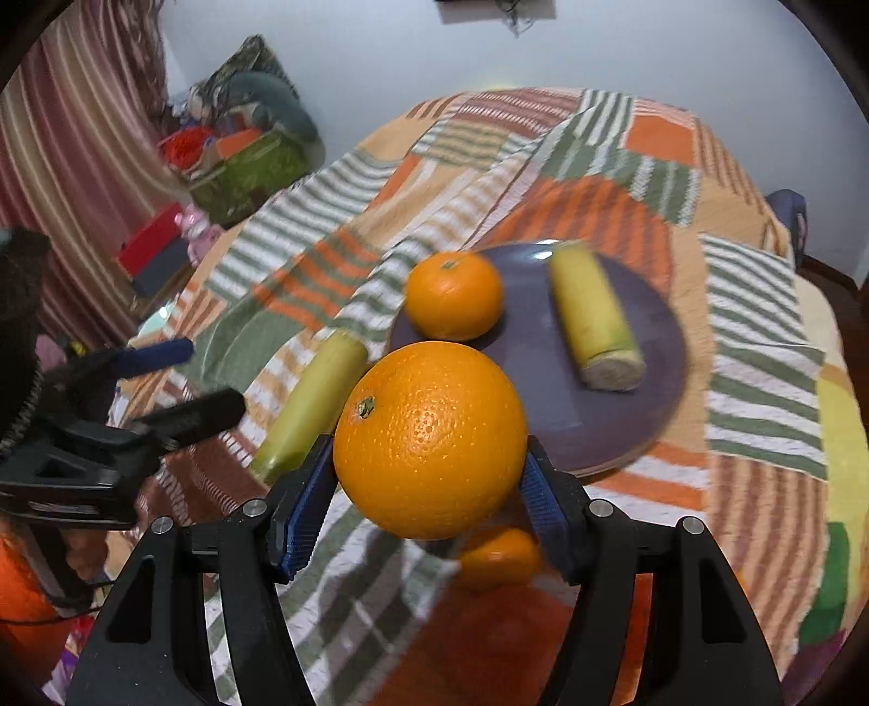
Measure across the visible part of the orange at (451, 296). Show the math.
Actual span ~ 5.9 cm
Opposite edges: (406, 296), (502, 296)
Span in pixels = 502 - 406 = 96 px
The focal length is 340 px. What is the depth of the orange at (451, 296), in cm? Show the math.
Distance = focal length * actual span / span in pixels = 340 * 5.9 / 96 = 20.9 cm
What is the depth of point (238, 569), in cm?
5.1
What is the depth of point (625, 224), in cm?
26.6
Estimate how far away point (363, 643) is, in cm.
10.5
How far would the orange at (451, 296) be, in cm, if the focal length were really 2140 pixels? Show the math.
Distance = focal length * actual span / span in pixels = 2140 * 5.9 / 96 = 131.5 cm
